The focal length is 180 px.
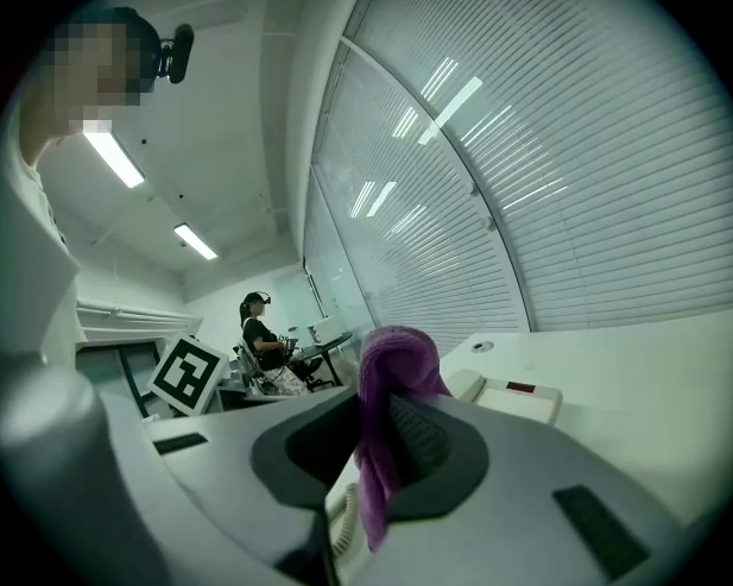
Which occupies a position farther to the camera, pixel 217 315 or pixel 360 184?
pixel 217 315

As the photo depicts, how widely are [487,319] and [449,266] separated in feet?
0.741

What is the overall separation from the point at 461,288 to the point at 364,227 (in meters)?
0.712

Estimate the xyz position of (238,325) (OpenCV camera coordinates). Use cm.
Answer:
(-297.2, 72.5, 365.1)

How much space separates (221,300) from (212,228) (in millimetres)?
1643

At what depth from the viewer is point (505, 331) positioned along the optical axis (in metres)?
0.476

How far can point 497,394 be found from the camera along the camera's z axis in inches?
7.54

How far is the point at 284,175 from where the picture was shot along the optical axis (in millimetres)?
2736

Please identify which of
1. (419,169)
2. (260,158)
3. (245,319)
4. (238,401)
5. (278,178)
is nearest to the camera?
(238,401)

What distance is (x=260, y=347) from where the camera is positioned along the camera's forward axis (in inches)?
62.69

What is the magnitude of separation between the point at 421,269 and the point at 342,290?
1.260 metres

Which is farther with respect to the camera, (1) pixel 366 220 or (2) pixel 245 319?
(2) pixel 245 319

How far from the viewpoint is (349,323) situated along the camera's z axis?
7.106 feet

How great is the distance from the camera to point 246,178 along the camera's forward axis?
237.6 centimetres

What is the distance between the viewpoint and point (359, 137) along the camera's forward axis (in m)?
0.784

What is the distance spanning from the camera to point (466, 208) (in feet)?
1.554

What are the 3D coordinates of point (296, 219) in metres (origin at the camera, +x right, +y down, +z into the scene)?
(-1.242, -1.306, 2.966)

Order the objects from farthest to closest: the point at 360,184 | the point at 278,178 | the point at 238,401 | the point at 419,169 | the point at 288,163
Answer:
1. the point at 278,178
2. the point at 288,163
3. the point at 360,184
4. the point at 419,169
5. the point at 238,401

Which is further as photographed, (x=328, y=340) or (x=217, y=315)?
(x=217, y=315)

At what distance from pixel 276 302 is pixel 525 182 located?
14.960 ft

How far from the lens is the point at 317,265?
107.66 inches

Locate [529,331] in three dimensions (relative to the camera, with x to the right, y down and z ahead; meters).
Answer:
(0.452, 0.104, 0.389)

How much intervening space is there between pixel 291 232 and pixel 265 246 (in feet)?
2.619
